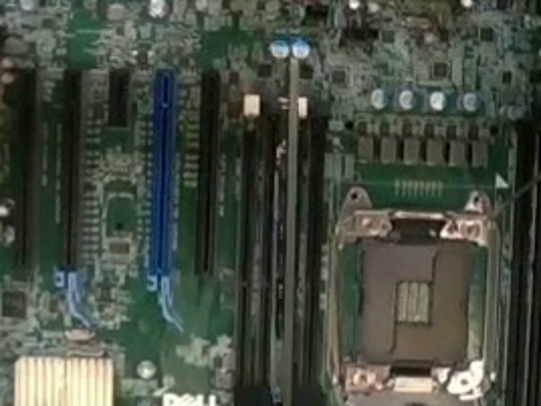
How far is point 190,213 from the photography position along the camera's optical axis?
35.9 cm

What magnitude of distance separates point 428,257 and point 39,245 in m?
0.177

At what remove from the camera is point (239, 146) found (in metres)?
0.358

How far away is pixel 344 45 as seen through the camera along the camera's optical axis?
1.177 feet

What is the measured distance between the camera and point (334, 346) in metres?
0.367

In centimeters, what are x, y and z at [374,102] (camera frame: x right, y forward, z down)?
(4.6, 35.4, -4.5)

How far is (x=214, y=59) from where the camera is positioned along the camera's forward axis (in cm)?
35.6

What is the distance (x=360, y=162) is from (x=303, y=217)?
35 millimetres

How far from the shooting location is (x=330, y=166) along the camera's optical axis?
1.189ft

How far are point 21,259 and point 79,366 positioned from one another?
0.181 feet

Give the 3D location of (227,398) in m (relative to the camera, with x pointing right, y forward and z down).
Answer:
(-0.020, 0.364, 0.089)

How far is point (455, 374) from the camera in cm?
37.1

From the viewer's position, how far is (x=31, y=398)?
35.6cm

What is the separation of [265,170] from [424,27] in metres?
0.097

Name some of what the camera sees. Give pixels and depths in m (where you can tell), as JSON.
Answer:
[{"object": "CPU socket", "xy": [408, 299], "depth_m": 0.368}, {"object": "ram", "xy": [289, 223]}]
